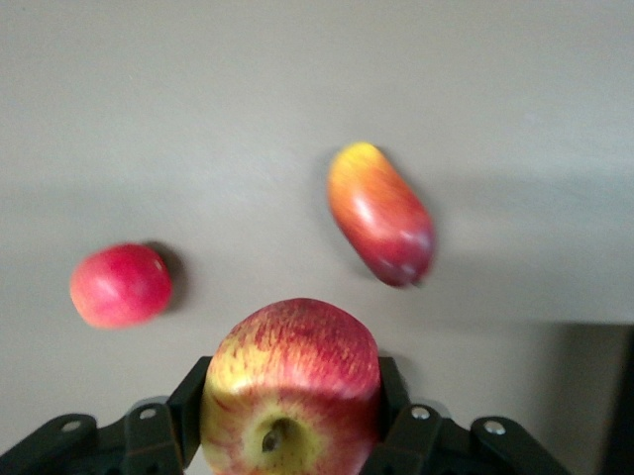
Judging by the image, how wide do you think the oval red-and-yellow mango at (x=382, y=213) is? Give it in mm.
61
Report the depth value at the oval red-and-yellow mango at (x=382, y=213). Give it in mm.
285
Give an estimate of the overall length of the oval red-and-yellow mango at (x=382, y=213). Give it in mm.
117
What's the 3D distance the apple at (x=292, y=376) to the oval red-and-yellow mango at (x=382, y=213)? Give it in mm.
187
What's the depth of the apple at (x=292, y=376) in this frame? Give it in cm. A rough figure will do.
12
